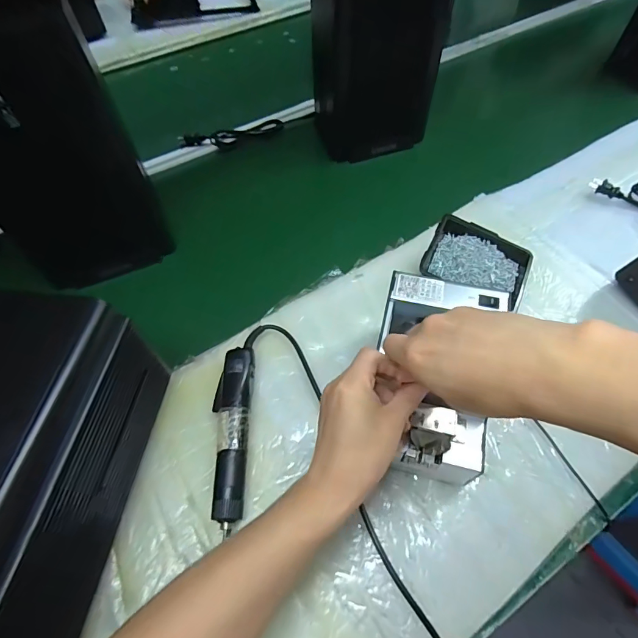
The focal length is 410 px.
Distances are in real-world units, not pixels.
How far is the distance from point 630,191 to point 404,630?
74.0 cm

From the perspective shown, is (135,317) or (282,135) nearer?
(135,317)

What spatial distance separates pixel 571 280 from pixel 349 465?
49.1 centimetres

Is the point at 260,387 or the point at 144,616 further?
the point at 260,387

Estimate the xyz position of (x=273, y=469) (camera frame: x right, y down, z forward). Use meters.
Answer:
(-0.053, 0.176, 0.484)

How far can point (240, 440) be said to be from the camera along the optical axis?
0.473 metres

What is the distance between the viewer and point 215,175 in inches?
29.63

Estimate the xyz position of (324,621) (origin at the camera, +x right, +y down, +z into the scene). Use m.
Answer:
(0.005, 0.297, 0.410)

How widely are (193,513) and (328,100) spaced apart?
66.5cm

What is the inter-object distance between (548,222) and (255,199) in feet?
1.669

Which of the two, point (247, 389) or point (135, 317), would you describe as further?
point (135, 317)

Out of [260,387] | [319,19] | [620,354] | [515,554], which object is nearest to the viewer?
[620,354]

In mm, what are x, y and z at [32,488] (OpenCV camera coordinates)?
(-216, 128, 316)

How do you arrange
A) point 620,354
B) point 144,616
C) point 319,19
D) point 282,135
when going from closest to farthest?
point 620,354 < point 144,616 < point 319,19 < point 282,135

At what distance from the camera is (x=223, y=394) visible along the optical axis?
1.662 ft

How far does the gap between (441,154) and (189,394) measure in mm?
693

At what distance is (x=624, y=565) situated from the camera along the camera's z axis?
0.972 m

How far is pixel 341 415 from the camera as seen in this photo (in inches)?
12.77

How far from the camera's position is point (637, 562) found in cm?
97.9

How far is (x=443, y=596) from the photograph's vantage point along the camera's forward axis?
1.373ft

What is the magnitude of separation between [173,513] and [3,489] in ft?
0.656

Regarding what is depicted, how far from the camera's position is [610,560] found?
3.251 ft

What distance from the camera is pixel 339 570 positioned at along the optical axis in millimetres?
430
